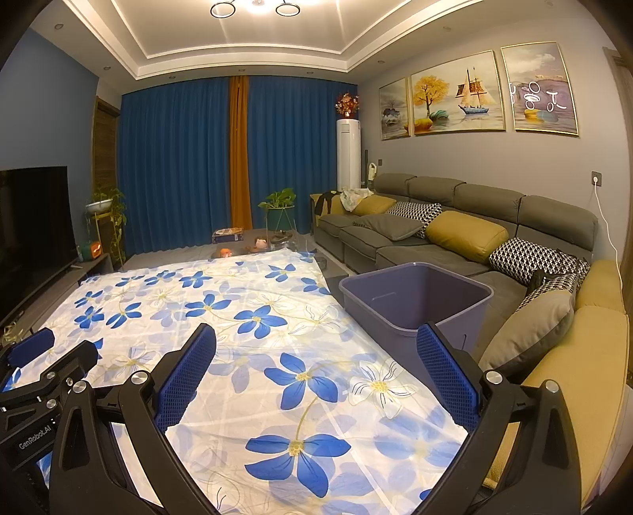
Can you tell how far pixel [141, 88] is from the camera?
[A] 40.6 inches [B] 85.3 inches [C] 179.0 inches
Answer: B
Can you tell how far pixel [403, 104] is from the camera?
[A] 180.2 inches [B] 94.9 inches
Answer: B
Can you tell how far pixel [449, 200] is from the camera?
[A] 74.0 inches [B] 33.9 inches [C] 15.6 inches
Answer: A
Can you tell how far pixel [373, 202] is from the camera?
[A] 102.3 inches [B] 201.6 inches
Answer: A
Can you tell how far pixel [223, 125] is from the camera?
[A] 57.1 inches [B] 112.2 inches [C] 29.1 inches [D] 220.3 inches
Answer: B
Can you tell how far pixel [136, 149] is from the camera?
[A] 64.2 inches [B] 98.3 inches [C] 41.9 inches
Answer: B
